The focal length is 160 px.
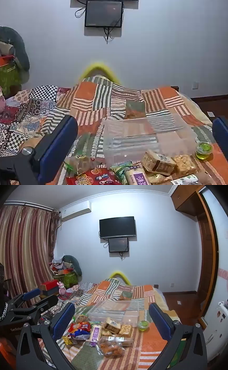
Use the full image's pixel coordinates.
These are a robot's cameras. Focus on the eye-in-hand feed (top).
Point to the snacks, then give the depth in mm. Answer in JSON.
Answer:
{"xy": [135, 179], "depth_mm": 319}

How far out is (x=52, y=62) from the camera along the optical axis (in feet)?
5.724

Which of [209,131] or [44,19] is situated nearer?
[209,131]

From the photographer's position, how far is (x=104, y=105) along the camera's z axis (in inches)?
33.60

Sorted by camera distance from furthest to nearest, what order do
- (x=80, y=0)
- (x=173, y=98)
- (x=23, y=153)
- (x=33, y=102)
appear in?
1. (x=80, y=0)
2. (x=33, y=102)
3. (x=173, y=98)
4. (x=23, y=153)

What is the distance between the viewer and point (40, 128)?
674 millimetres

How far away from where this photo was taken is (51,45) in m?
1.679

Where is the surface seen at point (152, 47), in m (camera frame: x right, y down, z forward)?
(0.436, -0.511, 1.746)

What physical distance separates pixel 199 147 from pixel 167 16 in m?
1.634

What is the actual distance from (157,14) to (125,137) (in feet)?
5.022

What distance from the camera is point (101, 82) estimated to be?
109.1cm

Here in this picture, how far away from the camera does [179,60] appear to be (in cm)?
181.9

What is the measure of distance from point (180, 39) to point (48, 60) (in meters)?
1.562

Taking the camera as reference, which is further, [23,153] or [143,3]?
[143,3]

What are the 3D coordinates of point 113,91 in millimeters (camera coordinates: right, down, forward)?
(-4, -4, 1048)

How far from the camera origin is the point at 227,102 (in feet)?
6.462

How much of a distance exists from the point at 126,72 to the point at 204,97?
1188 mm

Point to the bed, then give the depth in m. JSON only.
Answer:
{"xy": [166, 103], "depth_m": 0.871}

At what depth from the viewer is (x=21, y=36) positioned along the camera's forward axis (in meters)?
1.607
